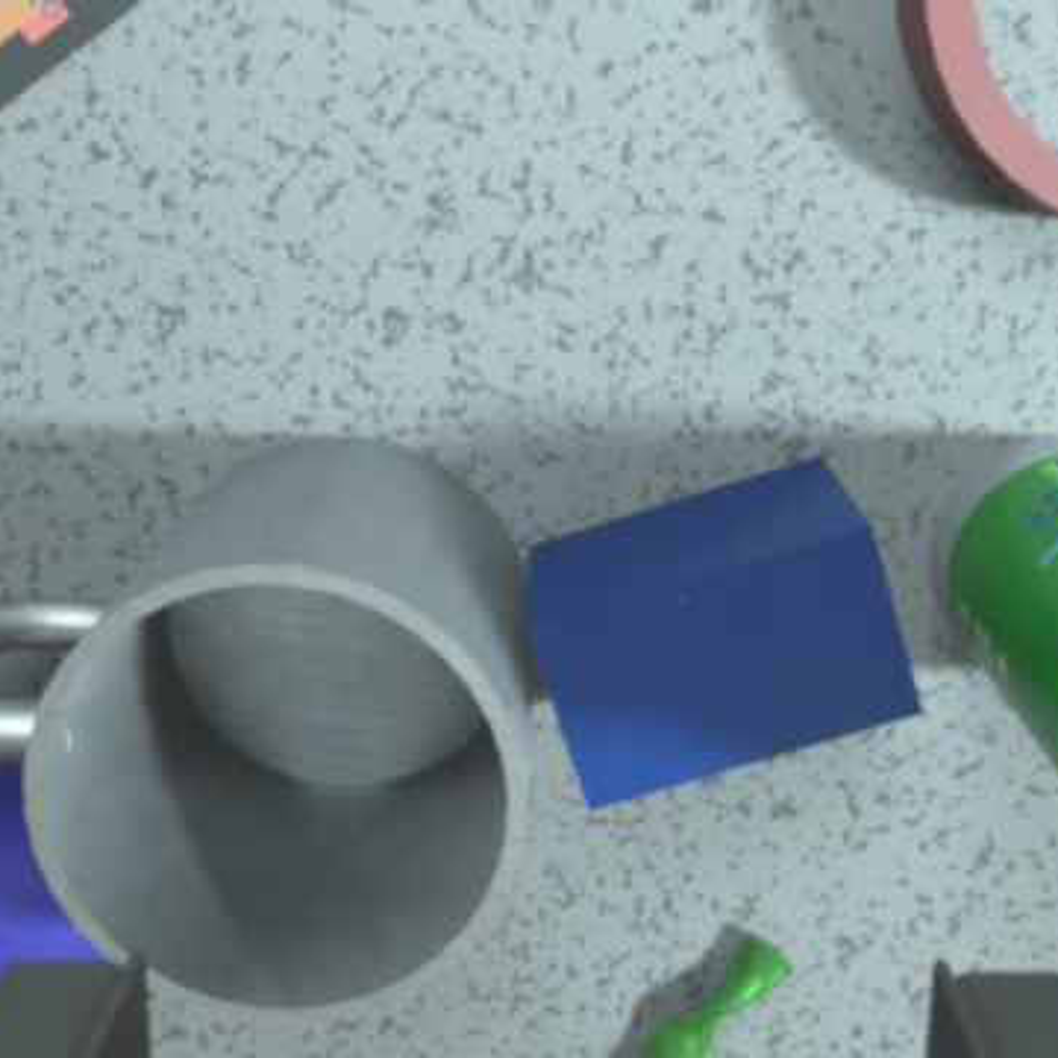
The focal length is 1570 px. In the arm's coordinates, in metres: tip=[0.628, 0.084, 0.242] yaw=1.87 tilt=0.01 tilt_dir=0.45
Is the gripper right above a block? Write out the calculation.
Block: pixel (715, 633)
Spot straight below the gripper: (542, 464)
Gap right in the image ≈ 0.030 m
Gap up in the image ≈ -0.017 m
Image right, in the arm's axes = (cos(yaw), sin(yaw)) = (cos(1.87), sin(1.87)) = (-0.295, 0.956)
Image up, in the arm's axes = (-sin(yaw), cos(yaw)) = (-0.956, -0.295)
Move = gap right × image right + gap up × image up = 0.030 × (-0.295, 0.956) + (-0.017) × (-0.956, -0.295) = (0.007, 0.034) m
New position = tip + move = (0.628, 0.084) + (0.007, 0.034) = (0.635, 0.118) m
Length of the move = √(0.007² + 0.034²) = 0.035 m
Lined up (within 0.02 m)? 0.035 ≥ 0.02, so no
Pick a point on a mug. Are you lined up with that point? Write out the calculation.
Mug: pixel (268, 733)
Spot straight below the gripper: (542, 464)
Gap right in the image ≈ -0.056 m
Gap up in the image ≈ -0.057 m
Image right, in the arm's axes = (cos(yaw), sin(yaw)) = (cos(1.87), sin(1.87)) = (-0.295, 0.956)
Image up, in the arm's axes = (-sin(yaw), cos(yaw)) = (-0.956, -0.295)
Move = gap right × image right + gap up × image up = -0.056 × (-0.295, 0.956) + (-0.057) × (-0.956, -0.295) = (0.071, -0.037) m
New position = tip + move = (0.628, 0.084) + (0.071, -0.037) = (0.699, 0.047) m
Length of the move = √(0.071² + (-0.037)²) = 0.080 m
Lined up (within 0.02 m)? 0.080 ≥ 0.02, so no
